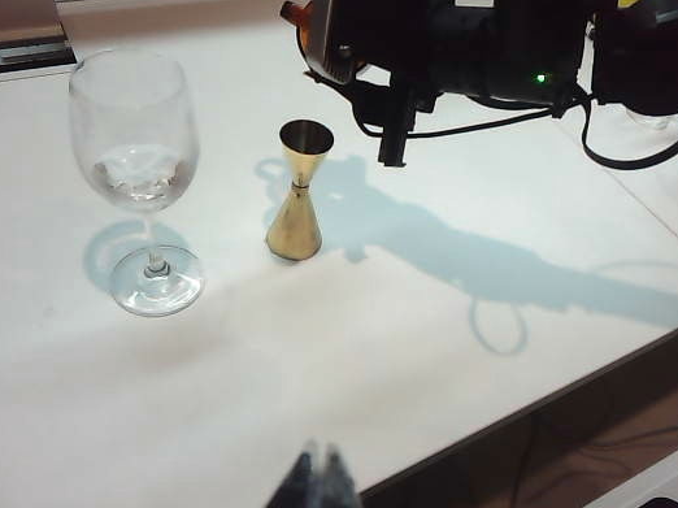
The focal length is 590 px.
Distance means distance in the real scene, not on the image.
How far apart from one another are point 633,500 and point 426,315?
0.689ft

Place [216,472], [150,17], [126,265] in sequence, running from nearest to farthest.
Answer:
[216,472] < [126,265] < [150,17]

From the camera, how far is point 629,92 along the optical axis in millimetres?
340

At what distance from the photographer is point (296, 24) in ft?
1.399

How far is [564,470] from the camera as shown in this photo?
1.148 m

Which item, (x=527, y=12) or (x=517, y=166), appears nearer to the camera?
(x=527, y=12)

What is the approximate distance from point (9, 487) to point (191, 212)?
265 millimetres

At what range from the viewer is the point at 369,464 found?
433 millimetres

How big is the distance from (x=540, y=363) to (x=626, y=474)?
832mm

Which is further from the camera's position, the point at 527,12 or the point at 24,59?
the point at 24,59

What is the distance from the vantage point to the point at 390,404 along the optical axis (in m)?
0.465

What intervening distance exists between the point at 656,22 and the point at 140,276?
0.417 m

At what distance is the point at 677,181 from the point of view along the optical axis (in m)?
0.700

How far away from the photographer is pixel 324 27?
0.346 metres

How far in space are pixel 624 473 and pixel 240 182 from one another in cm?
100.3

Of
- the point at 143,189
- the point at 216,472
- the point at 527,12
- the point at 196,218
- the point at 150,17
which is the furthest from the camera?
the point at 150,17

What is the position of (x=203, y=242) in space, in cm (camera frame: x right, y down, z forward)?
(-12.4, -1.1, 54.8)

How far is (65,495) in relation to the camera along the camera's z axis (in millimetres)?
399

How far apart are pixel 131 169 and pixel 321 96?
382 mm

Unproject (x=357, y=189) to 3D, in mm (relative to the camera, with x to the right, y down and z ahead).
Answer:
(20, -69, 619)

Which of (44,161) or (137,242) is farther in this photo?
(44,161)

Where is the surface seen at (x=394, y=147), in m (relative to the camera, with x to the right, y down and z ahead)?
(0.040, -0.078, 0.428)

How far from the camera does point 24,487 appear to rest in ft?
1.309
